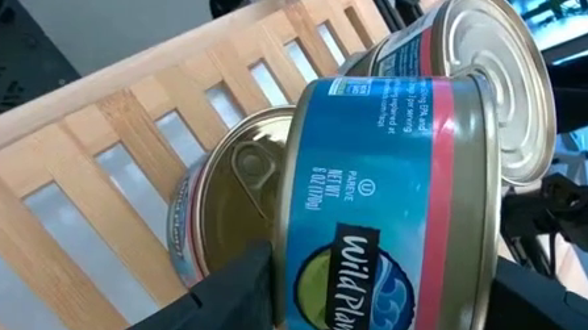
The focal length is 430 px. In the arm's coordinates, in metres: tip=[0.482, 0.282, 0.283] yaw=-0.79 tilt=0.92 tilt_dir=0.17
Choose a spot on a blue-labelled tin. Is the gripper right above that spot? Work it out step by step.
Blue-labelled tin: at (383, 234)
Spot straight below the gripper: (360, 259)
Offset right in the picture ≈ -0.016 m, after correcting for the viewing angle (in raw pixels, the point is right of the landing spot)
Offset up in the picture ≈ -0.001 m
Picture right, in the arm's axes = (cos(yaw), sin(yaw)) = (cos(-0.79), sin(-0.79)) = (0.704, -0.710)
Picture up, in the arm's axes = (-sin(yaw), cos(yaw)) = (0.710, 0.704)
Move = offset right * picture right + offset up * picture up = -0.016 * (0.704, -0.710) + (-0.001) * (0.710, 0.704) = (-0.012, 0.011) m
Goal = tip + move = (0.482, 0.282) + (-0.012, 0.011) = (0.470, 0.293) m
Length of the move = sqrt((-0.012)^2 + 0.011^2) = 0.016 m
Lined up (within 0.02 m)? 0.016 < 0.02, so yes
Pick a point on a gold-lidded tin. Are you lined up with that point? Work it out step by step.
Gold-lidded tin: at (225, 188)
Spot straight below the gripper: (360, 259)
Offset right in the picture ≈ -0.021 m
Offset up in the picture ≈ 0.027 m
Picture right, in the arm's axes = (cos(yaw), sin(yaw)) = (cos(-0.79), sin(-0.79)) = (0.704, -0.710)
Picture up, in the arm's axes = (-sin(yaw), cos(yaw)) = (0.710, 0.704)
Move = offset right * picture right + offset up * picture up = -0.021 * (0.704, -0.710) + 0.027 * (0.710, 0.704) = (0.004, 0.034) m
Goal = tip + move = (0.482, 0.282) + (0.004, 0.034) = (0.486, 0.316) m
Length of the move = sqrt(0.004^2 + 0.034^2) = 0.034 m
Lined up (within 0.02 m)? 0.034 >= 0.02, so no
